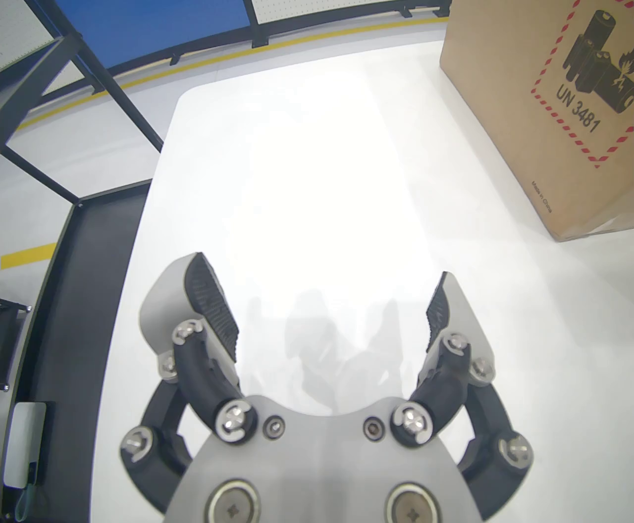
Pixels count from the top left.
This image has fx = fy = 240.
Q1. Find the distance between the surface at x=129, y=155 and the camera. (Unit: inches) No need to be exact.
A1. about 53 inches

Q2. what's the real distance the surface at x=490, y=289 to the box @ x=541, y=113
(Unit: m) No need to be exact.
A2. about 0.15 meters

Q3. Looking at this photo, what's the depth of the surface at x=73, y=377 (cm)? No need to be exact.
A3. about 42 centimeters

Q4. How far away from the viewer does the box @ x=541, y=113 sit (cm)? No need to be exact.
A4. about 18 centimeters

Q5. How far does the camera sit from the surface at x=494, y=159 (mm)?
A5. about 242 millimeters

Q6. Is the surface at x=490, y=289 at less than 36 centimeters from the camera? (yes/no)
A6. yes

